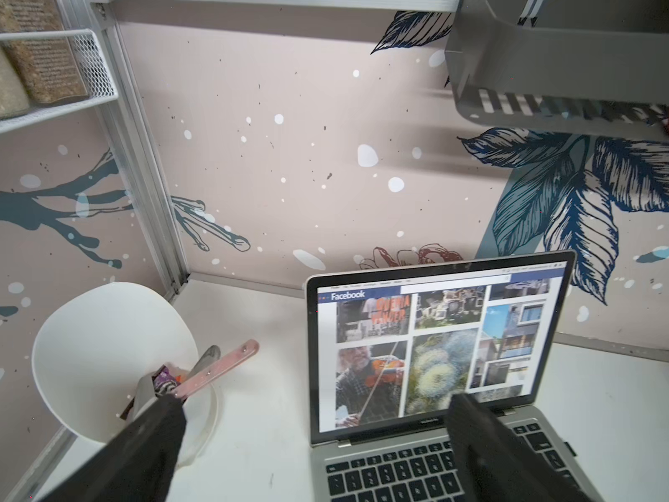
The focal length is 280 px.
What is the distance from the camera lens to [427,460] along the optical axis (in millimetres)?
337

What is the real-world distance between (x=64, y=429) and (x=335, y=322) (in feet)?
1.331

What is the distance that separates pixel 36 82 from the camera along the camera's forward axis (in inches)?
8.36

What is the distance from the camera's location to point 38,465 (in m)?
0.331

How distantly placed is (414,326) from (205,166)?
0.381 m

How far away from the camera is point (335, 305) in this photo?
278 mm

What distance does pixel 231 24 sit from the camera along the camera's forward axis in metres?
0.333

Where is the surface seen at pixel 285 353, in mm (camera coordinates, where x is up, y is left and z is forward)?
(-147, 76, 431)

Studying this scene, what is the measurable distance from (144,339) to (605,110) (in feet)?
1.514

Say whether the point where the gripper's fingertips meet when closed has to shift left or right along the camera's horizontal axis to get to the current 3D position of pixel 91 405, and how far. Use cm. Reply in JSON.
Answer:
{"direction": "left", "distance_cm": 23.1}

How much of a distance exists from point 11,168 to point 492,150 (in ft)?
1.876

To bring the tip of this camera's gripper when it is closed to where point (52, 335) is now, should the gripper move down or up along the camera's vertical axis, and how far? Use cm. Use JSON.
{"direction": "down", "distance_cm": 2.2}

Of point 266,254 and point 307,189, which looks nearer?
point 307,189

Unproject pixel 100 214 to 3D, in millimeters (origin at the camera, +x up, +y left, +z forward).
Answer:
(49, 342, 386)

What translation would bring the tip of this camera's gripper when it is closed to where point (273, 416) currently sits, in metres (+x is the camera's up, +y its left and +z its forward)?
(-0.151, 0.073, 0.267)

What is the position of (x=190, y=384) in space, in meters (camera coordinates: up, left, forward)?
(-0.119, 0.139, 0.262)

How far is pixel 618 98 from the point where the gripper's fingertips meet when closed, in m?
0.258

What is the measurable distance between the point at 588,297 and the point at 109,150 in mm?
780

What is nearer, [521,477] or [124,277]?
[521,477]

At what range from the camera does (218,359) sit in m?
0.271

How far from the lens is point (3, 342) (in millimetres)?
290

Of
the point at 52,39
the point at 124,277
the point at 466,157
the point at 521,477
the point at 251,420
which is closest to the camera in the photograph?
the point at 521,477

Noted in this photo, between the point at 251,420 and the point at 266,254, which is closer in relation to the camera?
the point at 251,420

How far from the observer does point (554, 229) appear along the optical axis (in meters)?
0.446

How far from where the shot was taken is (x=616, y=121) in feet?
0.712

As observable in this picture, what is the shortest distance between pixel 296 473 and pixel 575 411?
0.377 m

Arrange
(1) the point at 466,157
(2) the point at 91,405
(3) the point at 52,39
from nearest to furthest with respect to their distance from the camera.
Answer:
1. (3) the point at 52,39
2. (2) the point at 91,405
3. (1) the point at 466,157
